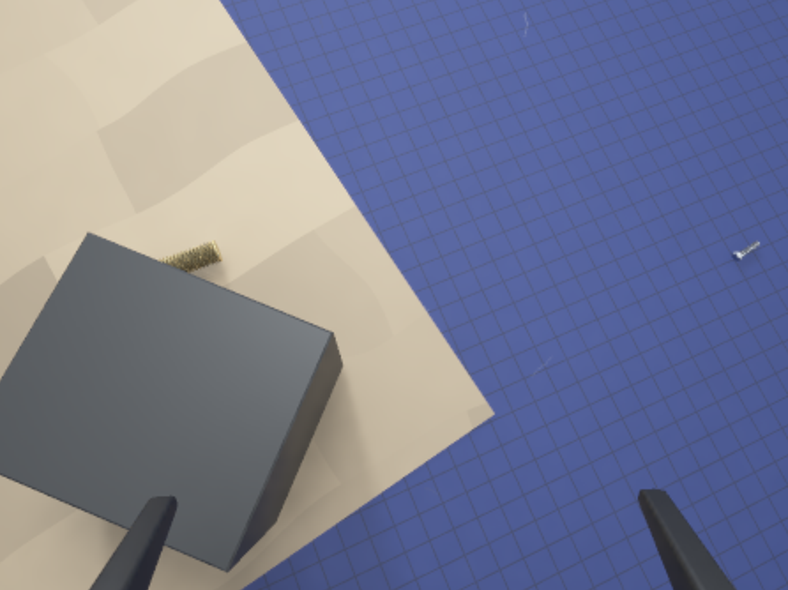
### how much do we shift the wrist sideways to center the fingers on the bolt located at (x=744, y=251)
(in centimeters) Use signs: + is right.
+18.9

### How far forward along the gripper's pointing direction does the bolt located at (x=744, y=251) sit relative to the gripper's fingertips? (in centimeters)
19.6

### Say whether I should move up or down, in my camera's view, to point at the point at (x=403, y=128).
up

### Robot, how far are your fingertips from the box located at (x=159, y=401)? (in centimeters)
9.7

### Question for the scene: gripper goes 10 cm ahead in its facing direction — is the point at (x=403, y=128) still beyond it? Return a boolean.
true

